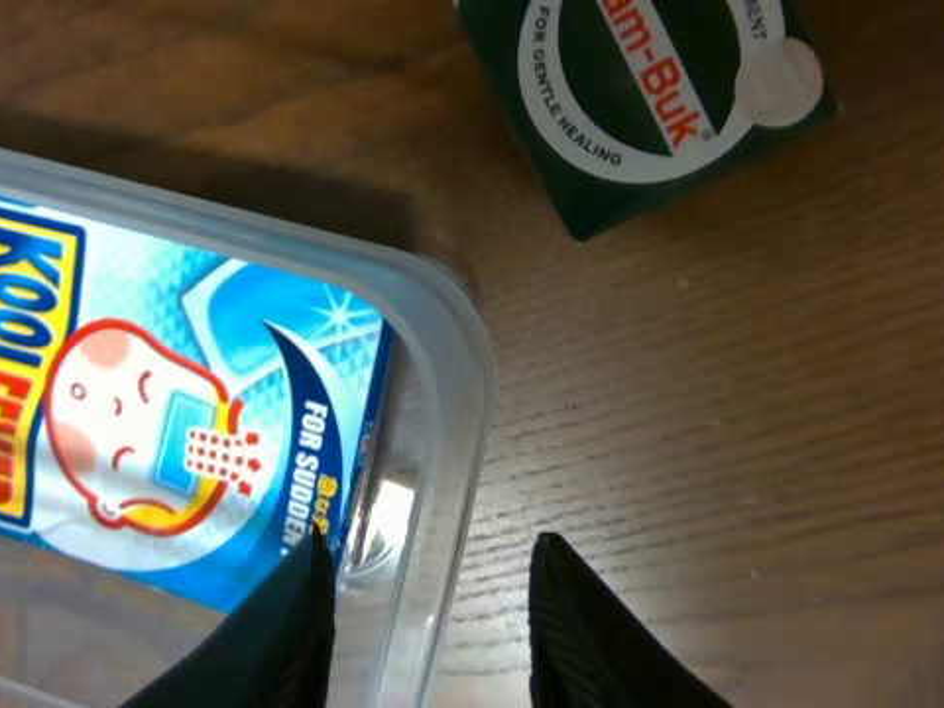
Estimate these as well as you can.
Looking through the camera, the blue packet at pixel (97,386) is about 17.2 cm away.
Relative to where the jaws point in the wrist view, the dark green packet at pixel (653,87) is 6.6 cm up.
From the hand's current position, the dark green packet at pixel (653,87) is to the right.
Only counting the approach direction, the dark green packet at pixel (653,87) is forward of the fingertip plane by 8.0 cm.
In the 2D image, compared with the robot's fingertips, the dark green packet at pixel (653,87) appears higher.
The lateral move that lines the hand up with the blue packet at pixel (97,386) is 9.1 cm to the left.
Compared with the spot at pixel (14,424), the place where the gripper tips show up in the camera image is lower.
